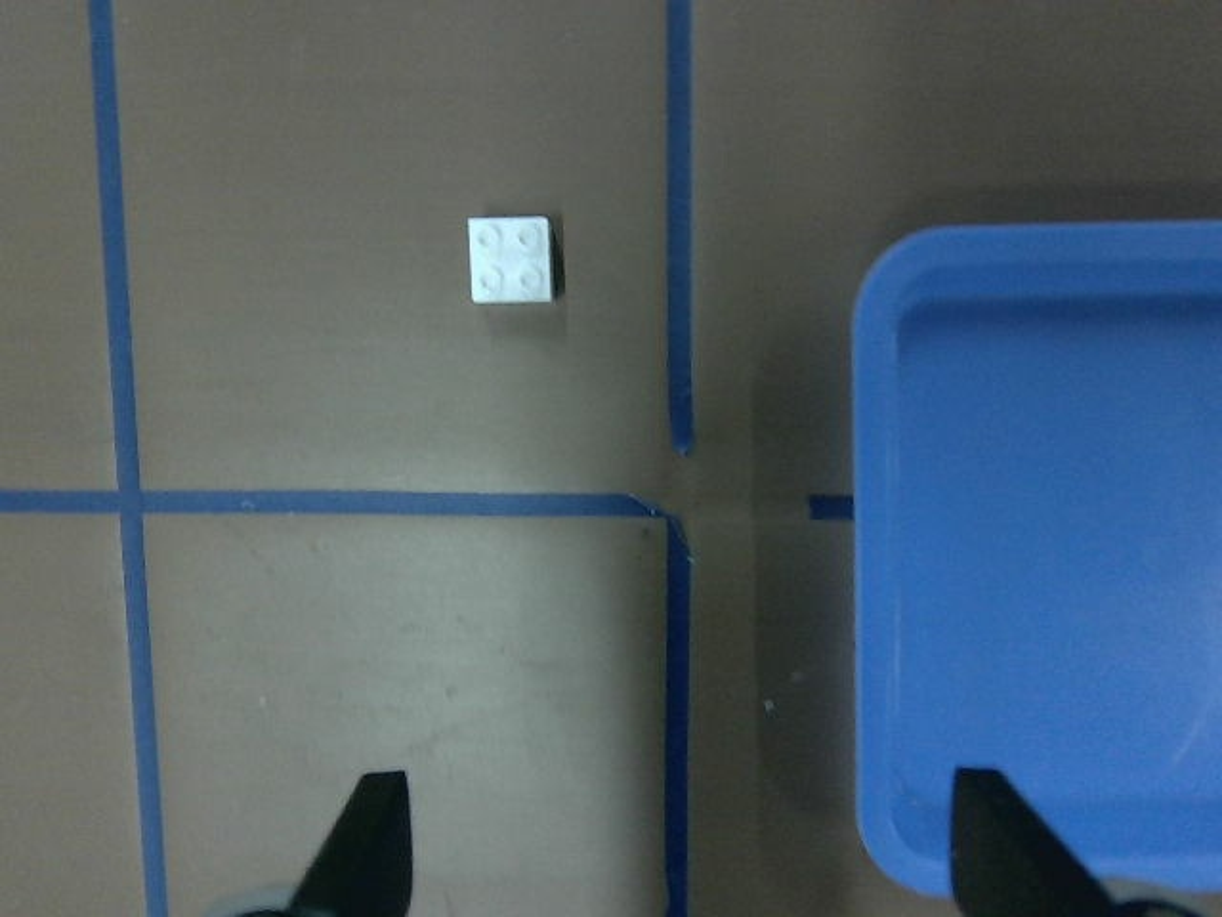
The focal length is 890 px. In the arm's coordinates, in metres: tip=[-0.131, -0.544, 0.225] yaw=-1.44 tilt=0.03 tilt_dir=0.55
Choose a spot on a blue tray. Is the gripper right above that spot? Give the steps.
Blue tray: pixel (1037, 363)
Spot straight below the gripper: (655, 548)
Error right in the image ≈ 0.162 m
Error up in the image ≈ 0.076 m
Image right, in the arm's axes = (cos(yaw), sin(yaw)) = (cos(-1.44), sin(-1.44)) = (0.130, -0.991)
Image up, in the arm's axes = (-sin(yaw), cos(yaw)) = (0.991, 0.130)
Move = error right * image right + error up * image up = 0.162 * (0.130, -0.991) + 0.076 * (0.991, 0.130) = (0.096, -0.151) m
New position = tip + move = (-0.131, -0.544) + (0.096, -0.151) = (-0.035, -0.695) m
Length of the move = sqrt(0.096^2 + (-0.151)^2) = 0.179 m
Lined up (within 0.02 m)? 0.179 >= 0.02, so no
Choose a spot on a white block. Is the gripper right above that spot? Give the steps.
White block: pixel (510, 247)
Spot straight below the gripper: (655, 548)
Error right in the image ≈ -0.056 m
Error up in the image ≈ 0.127 m
Image right, in the arm's axes = (cos(yaw), sin(yaw)) = (cos(-1.44), sin(-1.44)) = (0.130, -0.991)
Image up, in the arm's axes = (-sin(yaw), cos(yaw)) = (0.991, 0.130)
Move = error right * image right + error up * image up = -0.056 * (0.130, -0.991) + 0.127 * (0.991, 0.130) = (0.119, 0.072) m
New position = tip + move = (-0.131, -0.544) + (0.119, 0.072) = (-0.012, -0.472) m
Length of the move = sqrt(0.119^2 + 0.072^2) = 0.139 m
Lined up (within 0.02 m)? 0.139 >= 0.02, so no
